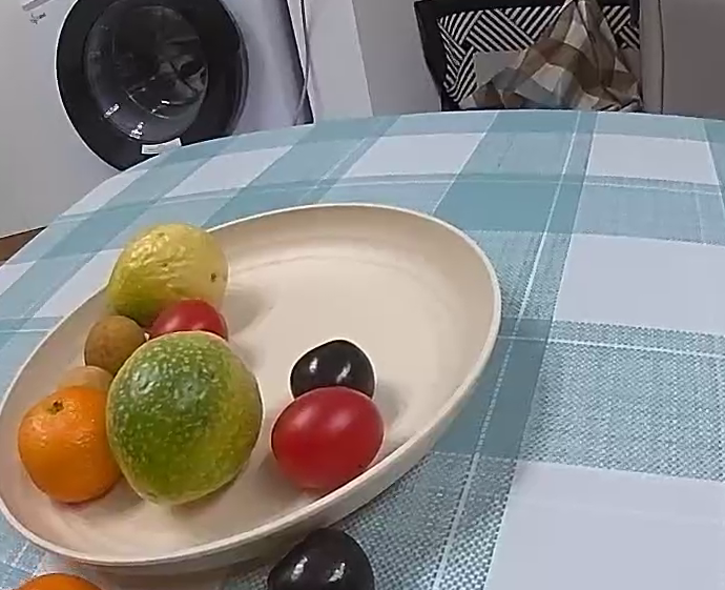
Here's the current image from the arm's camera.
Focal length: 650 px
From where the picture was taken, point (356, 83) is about 48 in away.
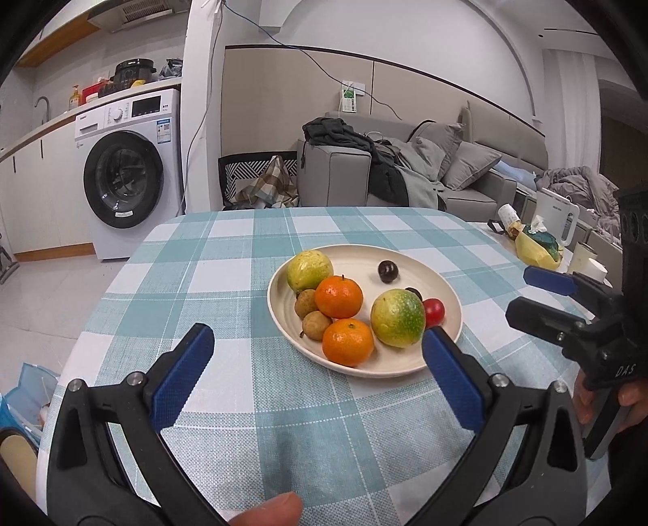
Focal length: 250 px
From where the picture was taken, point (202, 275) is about 11 in away.
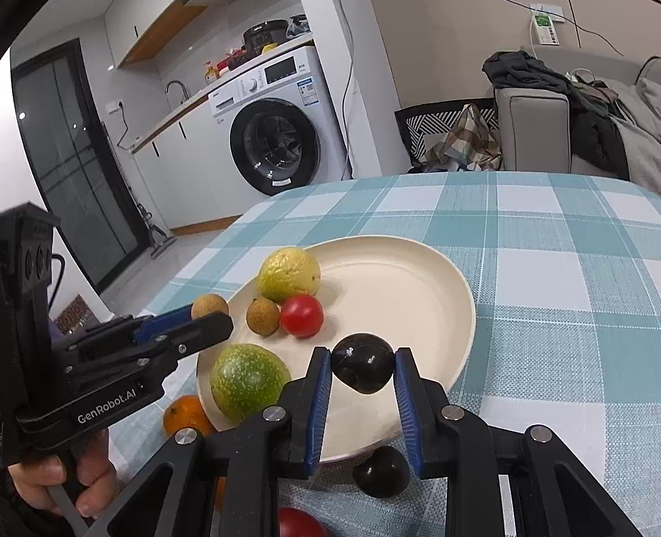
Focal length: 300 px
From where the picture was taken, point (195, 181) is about 69 in away.
